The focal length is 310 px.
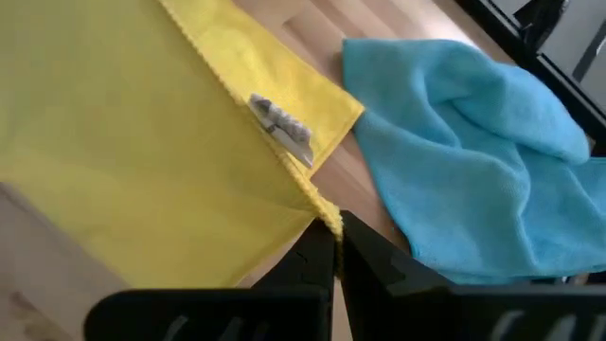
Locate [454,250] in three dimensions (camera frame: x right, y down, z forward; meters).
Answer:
(0.125, 0.068, 0.263)

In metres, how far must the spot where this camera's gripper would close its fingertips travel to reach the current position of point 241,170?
0.13

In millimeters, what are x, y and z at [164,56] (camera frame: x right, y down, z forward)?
(-107, -85, 226)

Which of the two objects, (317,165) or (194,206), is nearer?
(194,206)

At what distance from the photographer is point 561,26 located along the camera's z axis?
0.36 meters

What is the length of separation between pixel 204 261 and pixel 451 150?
0.22m

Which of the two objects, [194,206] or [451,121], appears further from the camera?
[451,121]

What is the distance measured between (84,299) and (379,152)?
237 mm

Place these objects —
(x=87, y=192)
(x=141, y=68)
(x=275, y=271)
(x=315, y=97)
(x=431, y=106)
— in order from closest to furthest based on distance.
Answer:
1. (x=275, y=271)
2. (x=87, y=192)
3. (x=141, y=68)
4. (x=315, y=97)
5. (x=431, y=106)

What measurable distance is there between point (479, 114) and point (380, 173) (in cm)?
11.6

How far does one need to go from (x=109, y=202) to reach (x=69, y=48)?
11.1 cm

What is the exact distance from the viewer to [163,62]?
8.86 inches

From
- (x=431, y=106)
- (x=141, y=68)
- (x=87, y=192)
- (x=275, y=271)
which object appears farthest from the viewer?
(x=431, y=106)

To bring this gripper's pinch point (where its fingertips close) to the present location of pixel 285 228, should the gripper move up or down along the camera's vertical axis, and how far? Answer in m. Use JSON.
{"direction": "down", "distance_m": 0.023}

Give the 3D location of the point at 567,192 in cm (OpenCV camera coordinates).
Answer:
(25.2, 2.1, 29.6)

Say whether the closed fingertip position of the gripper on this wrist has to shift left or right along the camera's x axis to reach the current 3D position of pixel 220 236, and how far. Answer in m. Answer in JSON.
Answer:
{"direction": "left", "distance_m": 0.072}

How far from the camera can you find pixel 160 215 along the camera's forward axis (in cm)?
20.6

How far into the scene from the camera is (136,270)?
199 mm

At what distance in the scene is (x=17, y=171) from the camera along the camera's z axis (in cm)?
19.4

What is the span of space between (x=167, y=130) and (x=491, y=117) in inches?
11.05

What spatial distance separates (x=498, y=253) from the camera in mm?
267

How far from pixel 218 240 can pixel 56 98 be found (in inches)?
5.71

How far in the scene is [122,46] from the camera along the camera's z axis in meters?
0.22

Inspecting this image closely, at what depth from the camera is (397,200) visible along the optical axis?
264mm

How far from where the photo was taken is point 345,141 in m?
0.27

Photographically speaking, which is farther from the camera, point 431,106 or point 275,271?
point 431,106

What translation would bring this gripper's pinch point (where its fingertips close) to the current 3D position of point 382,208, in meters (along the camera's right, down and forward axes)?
(0.052, 0.014, 0.154)
